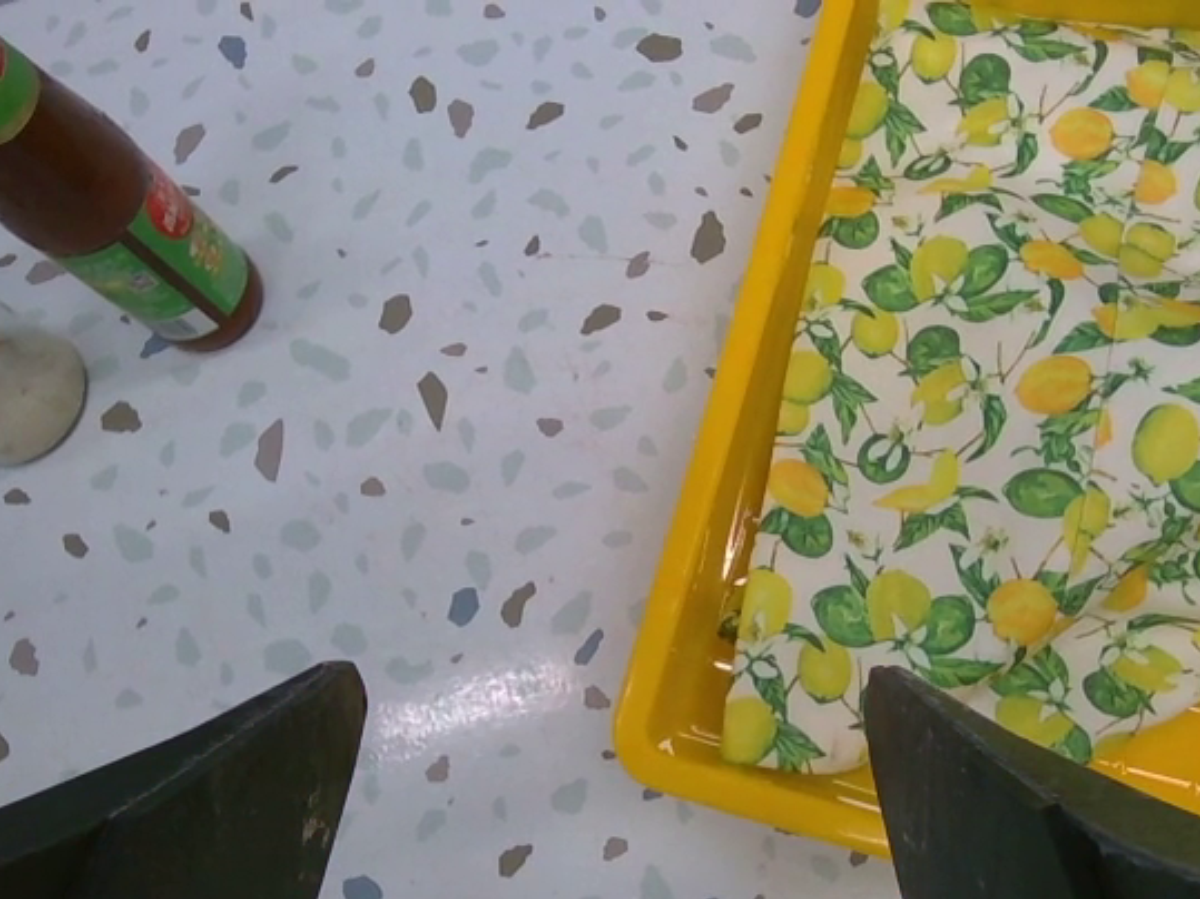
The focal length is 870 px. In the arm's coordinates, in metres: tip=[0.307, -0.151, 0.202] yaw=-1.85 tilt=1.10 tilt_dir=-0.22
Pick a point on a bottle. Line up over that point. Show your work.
Bottle: at (38, 156)
Going straight down, the gripper lands at: (677, 725)
Gap right in the picture ~ -0.195 m
Gap up in the picture ~ 0.173 m
Picture right, in the arm's axes = (cos(yaw), sin(yaw)) = (cos(-1.85), sin(-1.85)) = (-0.276, -0.961)
Picture up, in the arm's axes = (-sin(yaw), cos(yaw)) = (0.961, -0.276)
Move = gap right * picture right + gap up * picture up = -0.195 * (-0.276, -0.961) + 0.173 * (0.961, -0.276) = (0.220, 0.140) m
Target = tip + move = (0.307, -0.151) + (0.220, 0.140) = (0.527, -0.011) m
Length of the move = sqrt(0.220**2 + 0.140**2) = 0.261 m
Already lined up (within 0.02 m)? 0.261 >= 0.02, so no
